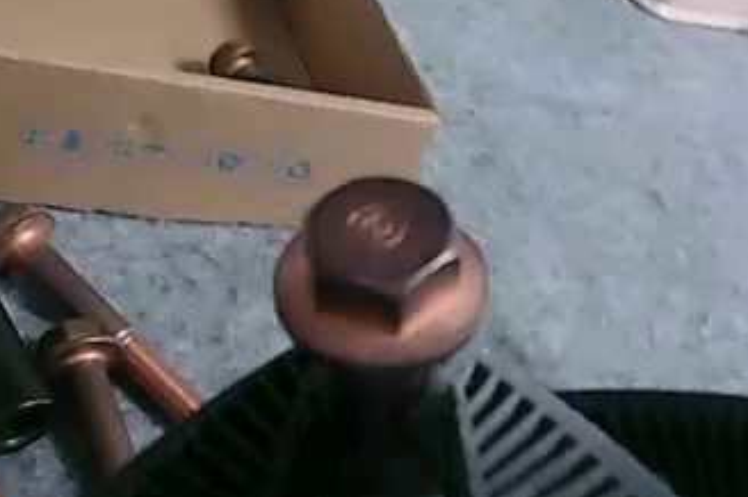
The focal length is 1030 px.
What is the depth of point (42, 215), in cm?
25.6
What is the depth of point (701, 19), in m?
0.625
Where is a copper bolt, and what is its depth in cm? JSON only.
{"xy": [381, 281], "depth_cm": 10.2}
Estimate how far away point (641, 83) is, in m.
0.500
